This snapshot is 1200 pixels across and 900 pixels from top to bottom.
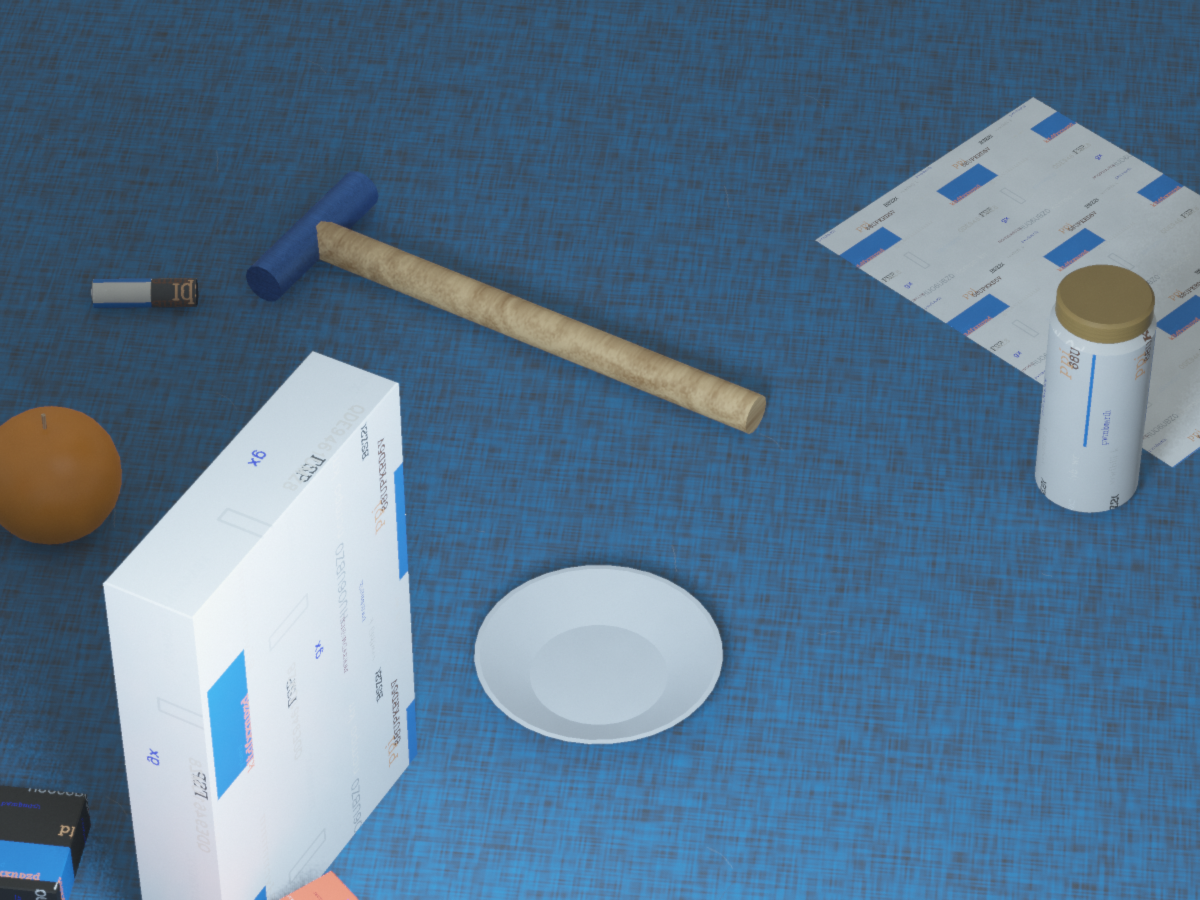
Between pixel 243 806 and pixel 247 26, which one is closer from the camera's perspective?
pixel 243 806

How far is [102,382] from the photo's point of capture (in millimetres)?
2514

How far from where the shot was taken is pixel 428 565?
2.40m

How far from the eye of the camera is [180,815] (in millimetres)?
2082

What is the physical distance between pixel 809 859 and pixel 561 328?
1.425ft

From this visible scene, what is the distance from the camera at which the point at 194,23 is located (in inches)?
109.45

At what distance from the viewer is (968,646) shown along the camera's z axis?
7.698 ft

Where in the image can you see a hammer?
[486, 306]

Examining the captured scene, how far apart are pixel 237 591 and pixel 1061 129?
2.905ft

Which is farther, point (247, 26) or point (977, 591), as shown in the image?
point (247, 26)

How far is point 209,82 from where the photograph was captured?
273.2 centimetres

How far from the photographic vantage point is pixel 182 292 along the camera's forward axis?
2.55 m

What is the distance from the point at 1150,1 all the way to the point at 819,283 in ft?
1.24

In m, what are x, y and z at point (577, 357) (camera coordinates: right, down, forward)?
(-0.014, -0.057, 2.509)

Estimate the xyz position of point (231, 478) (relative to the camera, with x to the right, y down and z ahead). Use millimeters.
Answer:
(-184, 14, 2042)

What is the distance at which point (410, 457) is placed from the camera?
246.4 centimetres

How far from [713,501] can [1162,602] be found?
27.3 cm

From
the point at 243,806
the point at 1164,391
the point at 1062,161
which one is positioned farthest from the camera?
the point at 1062,161
